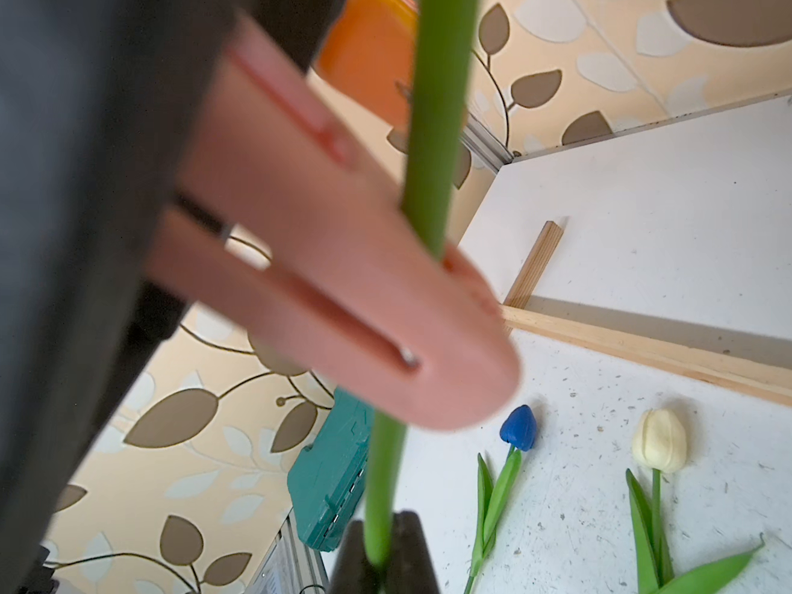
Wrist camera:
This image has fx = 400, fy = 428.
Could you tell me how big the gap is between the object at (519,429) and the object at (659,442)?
4 inches
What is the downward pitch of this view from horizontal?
24°
